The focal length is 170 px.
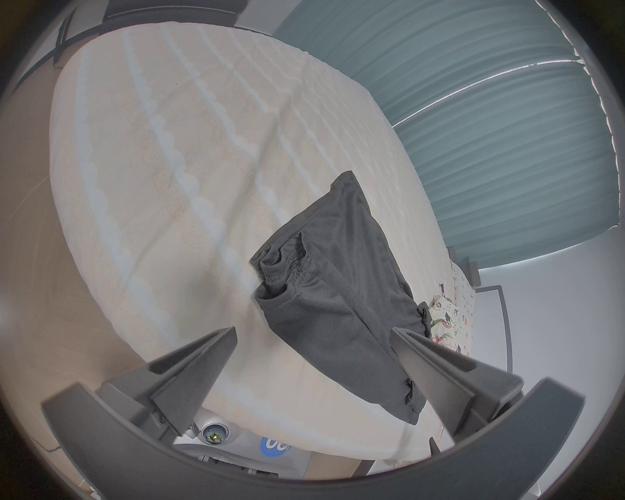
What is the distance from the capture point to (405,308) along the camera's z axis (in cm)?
33.7

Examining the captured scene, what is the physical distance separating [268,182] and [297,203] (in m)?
0.044

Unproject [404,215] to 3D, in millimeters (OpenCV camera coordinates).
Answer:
(296, -109, 490)

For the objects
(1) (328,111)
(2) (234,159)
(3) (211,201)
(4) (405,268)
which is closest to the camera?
(3) (211,201)

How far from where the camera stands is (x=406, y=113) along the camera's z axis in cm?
102.7

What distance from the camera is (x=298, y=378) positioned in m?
0.149

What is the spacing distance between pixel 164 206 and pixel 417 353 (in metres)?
0.191

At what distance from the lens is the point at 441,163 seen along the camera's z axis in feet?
3.644

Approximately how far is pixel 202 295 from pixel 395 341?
0.453 feet

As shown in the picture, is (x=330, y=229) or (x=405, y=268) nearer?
(x=330, y=229)

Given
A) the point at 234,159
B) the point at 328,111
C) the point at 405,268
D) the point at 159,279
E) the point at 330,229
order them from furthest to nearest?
the point at 405,268
the point at 328,111
the point at 330,229
the point at 234,159
the point at 159,279

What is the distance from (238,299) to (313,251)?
0.308 ft

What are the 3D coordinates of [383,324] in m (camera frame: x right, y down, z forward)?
(0.124, 0.126, 0.261)

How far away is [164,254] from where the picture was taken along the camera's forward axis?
0.336 feet

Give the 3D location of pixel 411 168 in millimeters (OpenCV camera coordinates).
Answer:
(653, -530, 929)

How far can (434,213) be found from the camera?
1.399m

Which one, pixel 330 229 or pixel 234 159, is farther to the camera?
pixel 330 229

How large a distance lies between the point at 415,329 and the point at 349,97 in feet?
2.637

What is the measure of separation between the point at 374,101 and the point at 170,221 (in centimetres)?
132.6

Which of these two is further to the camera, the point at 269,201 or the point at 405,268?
the point at 405,268

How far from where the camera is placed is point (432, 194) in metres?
1.306

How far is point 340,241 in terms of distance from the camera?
0.229 m

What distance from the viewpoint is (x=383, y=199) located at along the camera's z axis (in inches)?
15.54
